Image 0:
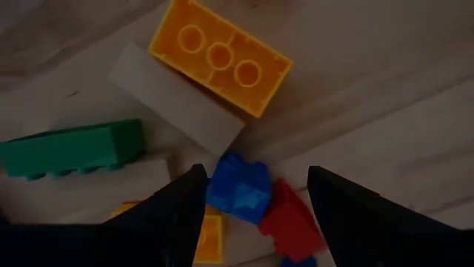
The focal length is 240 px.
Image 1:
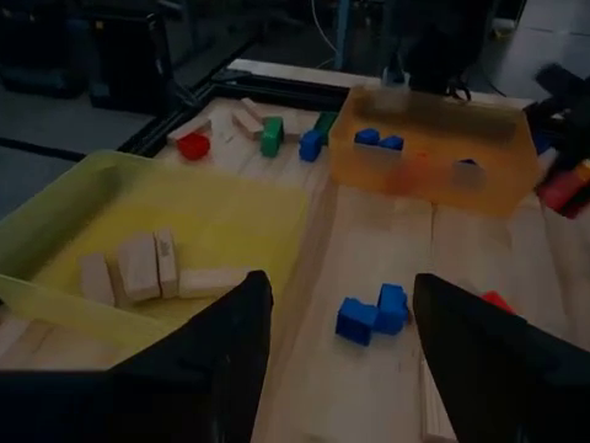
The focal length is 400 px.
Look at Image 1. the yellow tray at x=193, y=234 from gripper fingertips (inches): 14
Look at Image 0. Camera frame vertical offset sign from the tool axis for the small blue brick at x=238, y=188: down
